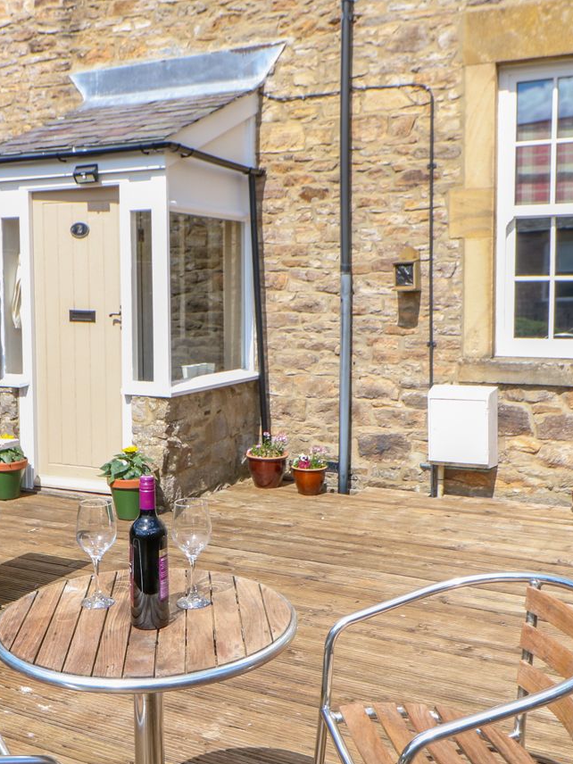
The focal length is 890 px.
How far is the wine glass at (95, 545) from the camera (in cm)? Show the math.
Endpoints: (95, 497), (95, 609)
Physical size ≈ 29.4 cm
Size in the image = 609 - 497 = 112 px
Depth = focal length × physical size / size in the image = 890 × 29.4 / 112 = 233.6 cm
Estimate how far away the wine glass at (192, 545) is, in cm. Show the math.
Endpoints: (191, 498), (191, 609)
Physical size ≈ 28.9 cm
Size in the image = 609 - 498 = 111 px
Depth = focal length × physical size / size in the image = 890 × 28.9 / 111 = 231.7 cm
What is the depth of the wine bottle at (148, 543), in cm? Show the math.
Endpoints: (149, 475), (148, 629)
Physical size ≈ 36.4 cm
Size in the image = √((149 - 148)² + (629 - 475)²) = 154 px
Depth = focal length × physical size / size in the image = 890 × 36.4 / 154 = 210.4 cm
